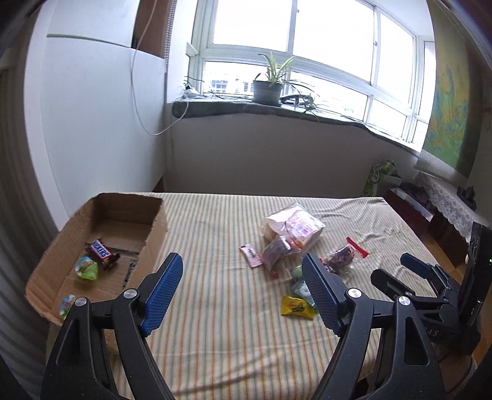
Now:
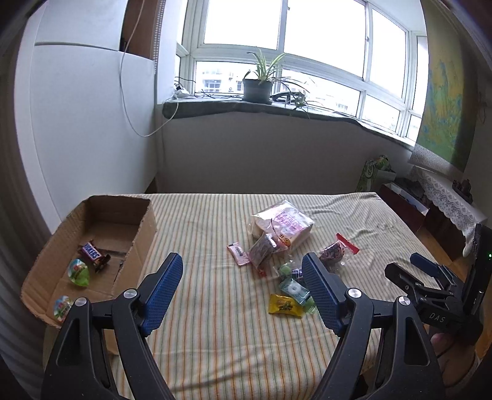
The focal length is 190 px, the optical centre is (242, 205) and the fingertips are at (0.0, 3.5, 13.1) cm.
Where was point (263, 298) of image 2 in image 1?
[275, 299]
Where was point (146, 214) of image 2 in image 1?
[159, 214]
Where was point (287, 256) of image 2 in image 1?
[298, 259]
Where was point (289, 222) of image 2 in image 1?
[301, 224]
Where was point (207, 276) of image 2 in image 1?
[220, 277]
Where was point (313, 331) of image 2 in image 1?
[324, 333]
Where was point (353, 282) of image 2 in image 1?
[362, 285]
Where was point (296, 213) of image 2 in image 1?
[307, 216]
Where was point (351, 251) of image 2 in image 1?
[360, 255]
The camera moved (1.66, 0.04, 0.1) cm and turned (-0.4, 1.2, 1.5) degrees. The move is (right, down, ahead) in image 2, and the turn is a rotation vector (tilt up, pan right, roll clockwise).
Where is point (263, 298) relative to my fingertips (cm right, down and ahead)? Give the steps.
In image 1: (275, 299)
Lens distortion: too large to triangulate
Depth by eye ≈ 23.9 cm
Right of the camera ≈ 2.8 cm
Down from the camera ≈ 12.9 cm
Offset = (right, down, depth) − fingertips = (2.8, 12.9, 23.9) − (0.0, 3.5, 13.1) = (2.8, 9.4, 10.8) cm
If I closed now, would that point be between the fingertips? no
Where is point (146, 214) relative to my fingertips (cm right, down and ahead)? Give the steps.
In image 1: (159, 214)
Lens distortion: small
Without the rotation = (159, 214) rotated by (0.4, -1.2, -1.5) degrees = (154, 215)
Disparity in x = 154 − 146 = 8 px, too small to triangulate
Depth by eye ≈ 26.7 cm
Right of the camera ≈ -14.9 cm
Down from the camera ≈ 1.5 cm
Offset = (right, down, depth) − fingertips = (-14.9, 1.5, 26.7) − (0.0, 3.5, 13.1) = (-14.9, -2.0, 13.6) cm
If I closed now, would that point be between the fingertips? no
